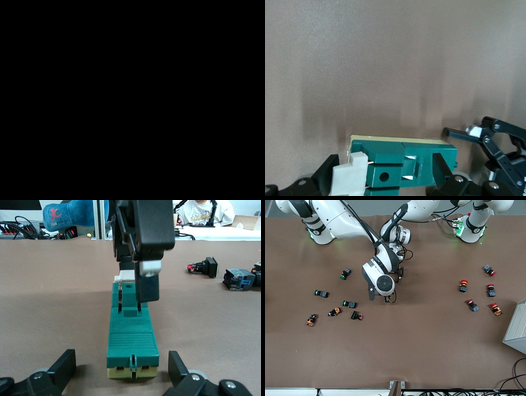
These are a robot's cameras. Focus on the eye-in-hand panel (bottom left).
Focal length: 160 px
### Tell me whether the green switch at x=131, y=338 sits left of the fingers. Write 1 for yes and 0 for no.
0

